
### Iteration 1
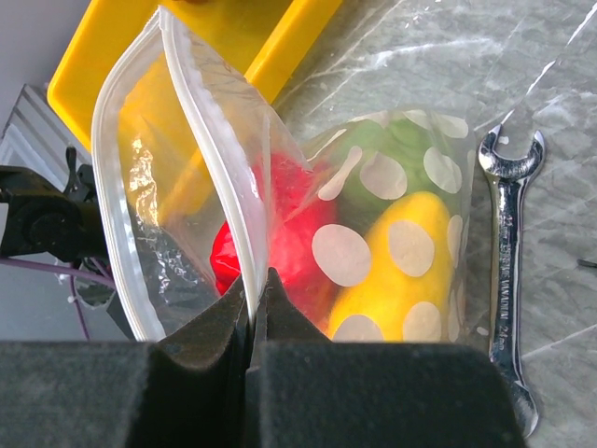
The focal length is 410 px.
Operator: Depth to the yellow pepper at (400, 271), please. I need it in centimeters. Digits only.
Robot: 20.6

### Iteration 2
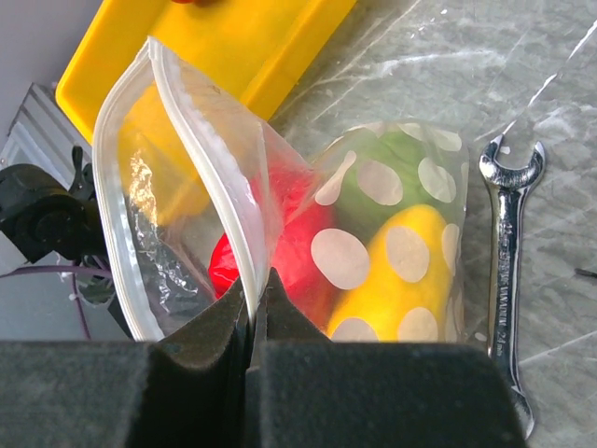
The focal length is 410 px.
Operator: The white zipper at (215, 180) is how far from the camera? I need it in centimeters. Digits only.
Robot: 11.9
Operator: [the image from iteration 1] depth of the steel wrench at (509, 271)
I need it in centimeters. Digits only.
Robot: 29.6
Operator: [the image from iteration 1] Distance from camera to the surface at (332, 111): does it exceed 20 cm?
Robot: Yes

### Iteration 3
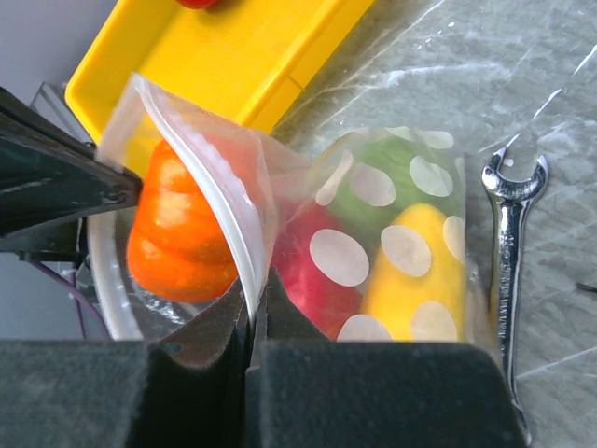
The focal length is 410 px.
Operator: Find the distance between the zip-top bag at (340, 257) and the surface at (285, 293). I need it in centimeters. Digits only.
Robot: 8.2
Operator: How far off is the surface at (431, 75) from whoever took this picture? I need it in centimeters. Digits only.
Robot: 34.7
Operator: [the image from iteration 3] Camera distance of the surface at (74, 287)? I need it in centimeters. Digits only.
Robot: 50.2

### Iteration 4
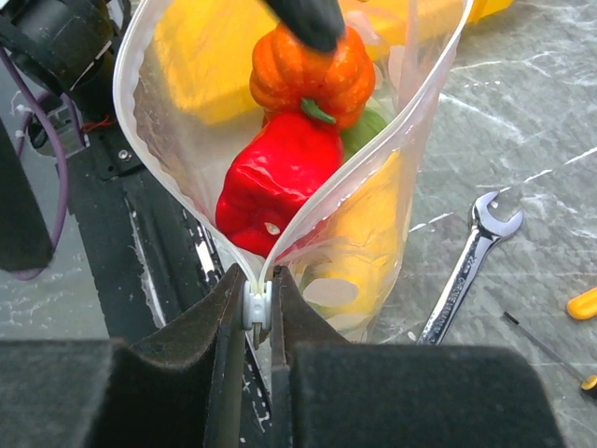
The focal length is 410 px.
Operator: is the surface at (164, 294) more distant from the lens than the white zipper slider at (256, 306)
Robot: Yes
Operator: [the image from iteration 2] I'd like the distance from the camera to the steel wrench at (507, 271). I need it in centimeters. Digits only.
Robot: 30.1
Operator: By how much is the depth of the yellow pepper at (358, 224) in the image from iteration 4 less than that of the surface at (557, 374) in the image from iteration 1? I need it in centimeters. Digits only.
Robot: 12.9
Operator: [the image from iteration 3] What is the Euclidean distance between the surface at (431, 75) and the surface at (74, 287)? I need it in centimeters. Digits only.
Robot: 47.6
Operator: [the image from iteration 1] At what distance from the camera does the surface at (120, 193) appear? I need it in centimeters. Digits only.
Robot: 18.9
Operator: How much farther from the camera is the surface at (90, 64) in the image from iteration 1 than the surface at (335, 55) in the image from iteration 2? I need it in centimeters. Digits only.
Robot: 8.3
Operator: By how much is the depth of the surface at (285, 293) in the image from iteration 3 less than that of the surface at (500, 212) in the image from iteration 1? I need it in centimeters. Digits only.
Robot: 19.0
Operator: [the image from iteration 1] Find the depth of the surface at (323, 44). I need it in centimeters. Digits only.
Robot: 37.3
